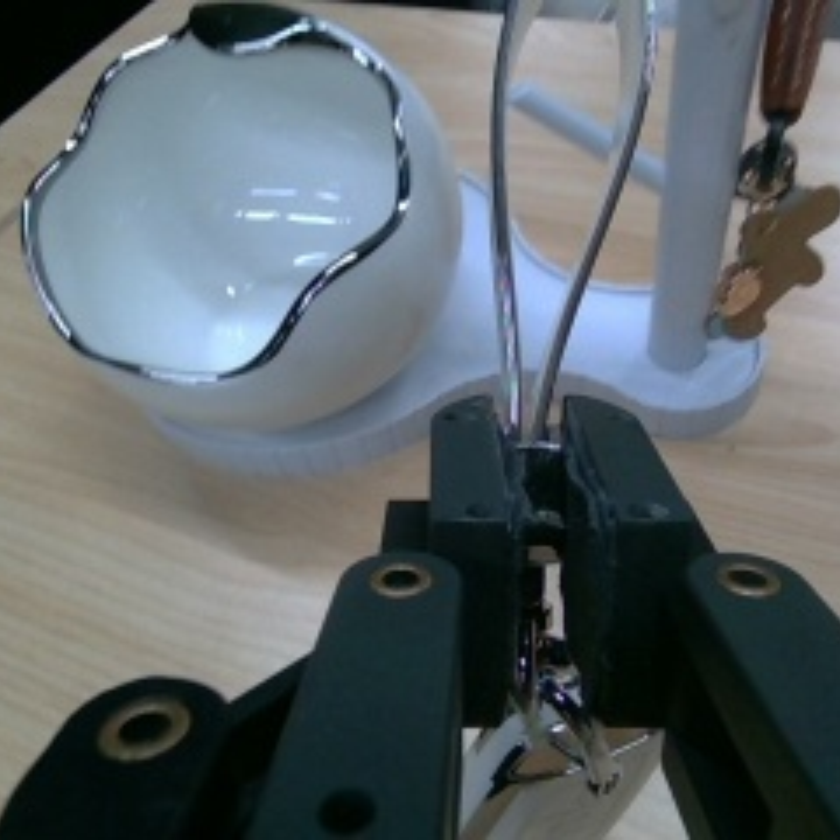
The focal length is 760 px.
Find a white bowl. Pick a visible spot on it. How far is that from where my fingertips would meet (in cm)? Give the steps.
Where the fingertips would meet: at (527, 463), depth ≈ 11.2 cm
White bowl: at (239, 208), depth ≈ 27.9 cm
Ahead = object depth - fingertip depth = 27.9 - 11.2 = 16.7 cm
Right of the fingertips ≈ -9.2 cm
Down from the fingertips ≈ -8.4 cm
Total distance = √(ahead² + right² + down²) = √(16.7² + (-9.2)² + (-8.4)²) = 20.8 cm
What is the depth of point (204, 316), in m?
0.286
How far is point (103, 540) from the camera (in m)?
0.263
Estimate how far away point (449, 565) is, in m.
0.075
